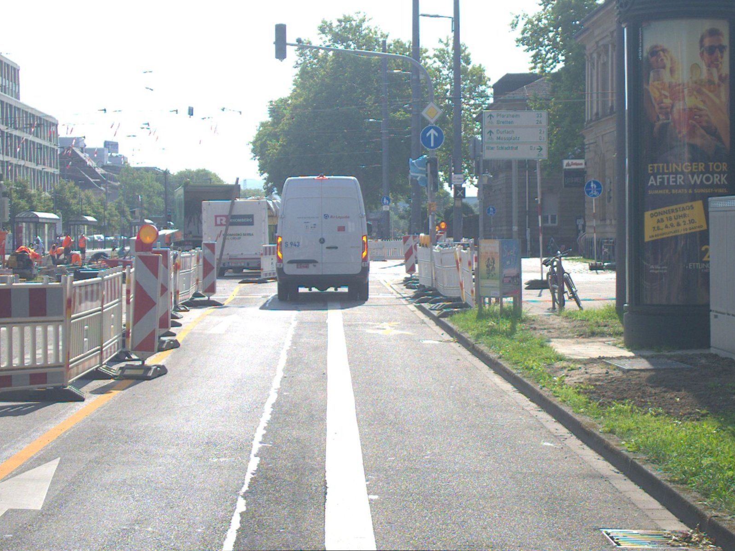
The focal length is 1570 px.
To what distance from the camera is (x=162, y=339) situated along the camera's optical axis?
16582 mm

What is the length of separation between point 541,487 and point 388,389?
5.64 meters

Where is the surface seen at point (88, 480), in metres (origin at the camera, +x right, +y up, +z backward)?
(-1.70, -1.24, -9.57)

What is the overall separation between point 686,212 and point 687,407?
260 inches

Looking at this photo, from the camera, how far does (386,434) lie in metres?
11.9

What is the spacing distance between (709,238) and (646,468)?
9.40m

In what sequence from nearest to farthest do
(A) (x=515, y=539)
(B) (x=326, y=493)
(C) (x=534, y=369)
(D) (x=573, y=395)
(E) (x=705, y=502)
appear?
(A) (x=515, y=539)
(E) (x=705, y=502)
(B) (x=326, y=493)
(D) (x=573, y=395)
(C) (x=534, y=369)

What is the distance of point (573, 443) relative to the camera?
38.0ft

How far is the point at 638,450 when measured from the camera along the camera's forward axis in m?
10.5

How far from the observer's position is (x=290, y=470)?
10.2 m

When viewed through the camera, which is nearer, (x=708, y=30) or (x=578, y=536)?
(x=578, y=536)

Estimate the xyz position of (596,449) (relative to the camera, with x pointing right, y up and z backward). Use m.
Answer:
(1.65, -1.25, -11.42)

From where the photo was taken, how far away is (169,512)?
8.46 meters

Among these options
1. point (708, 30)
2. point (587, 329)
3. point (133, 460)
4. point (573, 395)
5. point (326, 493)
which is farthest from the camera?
point (587, 329)

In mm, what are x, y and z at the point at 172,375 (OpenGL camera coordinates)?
(-2046, -1043, -16443)

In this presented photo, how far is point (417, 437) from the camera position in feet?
38.8

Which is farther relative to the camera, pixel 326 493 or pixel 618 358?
pixel 618 358

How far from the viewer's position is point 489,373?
16945 millimetres

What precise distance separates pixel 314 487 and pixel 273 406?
4.35 m

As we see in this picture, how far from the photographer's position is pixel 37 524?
322 inches

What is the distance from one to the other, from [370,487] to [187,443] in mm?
2180

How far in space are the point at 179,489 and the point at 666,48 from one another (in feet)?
37.5

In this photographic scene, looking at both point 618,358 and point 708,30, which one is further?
point 708,30
